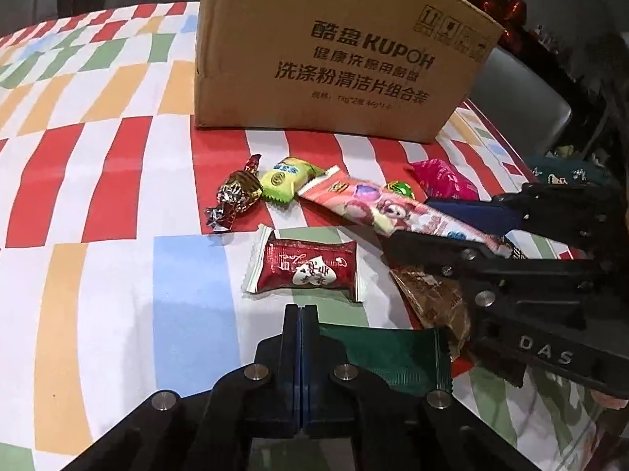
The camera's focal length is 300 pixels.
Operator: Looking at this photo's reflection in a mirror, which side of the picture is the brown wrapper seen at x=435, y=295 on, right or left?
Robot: Left.
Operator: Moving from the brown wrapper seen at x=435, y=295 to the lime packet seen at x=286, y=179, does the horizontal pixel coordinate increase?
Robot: No.
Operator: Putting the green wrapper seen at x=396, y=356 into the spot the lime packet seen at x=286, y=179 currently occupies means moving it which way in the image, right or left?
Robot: Left.
